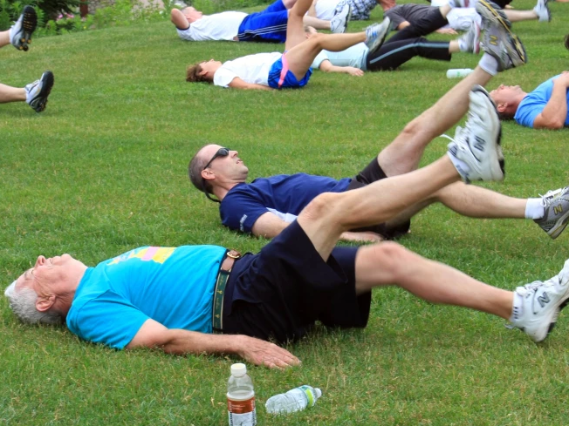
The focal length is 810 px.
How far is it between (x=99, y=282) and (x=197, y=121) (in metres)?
6.00

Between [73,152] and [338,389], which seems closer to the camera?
[338,389]

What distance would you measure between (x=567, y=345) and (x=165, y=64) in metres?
10.6

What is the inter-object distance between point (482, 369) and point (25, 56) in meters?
12.6

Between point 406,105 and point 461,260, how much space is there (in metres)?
5.23

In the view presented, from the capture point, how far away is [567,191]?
16.9 feet

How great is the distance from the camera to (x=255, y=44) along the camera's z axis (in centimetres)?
1468

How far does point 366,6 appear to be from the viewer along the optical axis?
1590 cm

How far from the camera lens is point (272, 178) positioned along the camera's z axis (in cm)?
626

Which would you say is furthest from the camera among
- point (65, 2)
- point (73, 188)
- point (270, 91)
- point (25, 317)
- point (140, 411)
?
point (65, 2)

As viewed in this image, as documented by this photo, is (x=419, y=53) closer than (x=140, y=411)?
No

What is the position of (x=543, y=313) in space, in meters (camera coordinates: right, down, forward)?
(1.29, 0.50, 4.00)

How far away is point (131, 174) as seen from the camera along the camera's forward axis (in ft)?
25.8

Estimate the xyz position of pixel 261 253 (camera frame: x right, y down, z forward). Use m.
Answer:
(-0.12, 0.20, 4.07)

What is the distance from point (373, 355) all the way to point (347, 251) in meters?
0.56

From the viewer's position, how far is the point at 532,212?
5354mm

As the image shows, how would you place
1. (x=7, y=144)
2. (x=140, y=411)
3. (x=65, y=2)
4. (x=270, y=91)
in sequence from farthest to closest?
(x=65, y=2)
(x=270, y=91)
(x=7, y=144)
(x=140, y=411)

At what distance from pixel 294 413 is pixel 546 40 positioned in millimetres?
12107

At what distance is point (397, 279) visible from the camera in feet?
13.5

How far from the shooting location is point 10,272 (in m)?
5.49

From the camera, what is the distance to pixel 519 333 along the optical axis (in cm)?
429

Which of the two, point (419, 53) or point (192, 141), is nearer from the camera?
point (192, 141)

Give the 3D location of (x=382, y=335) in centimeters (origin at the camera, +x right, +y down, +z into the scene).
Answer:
(54, 67, 439)
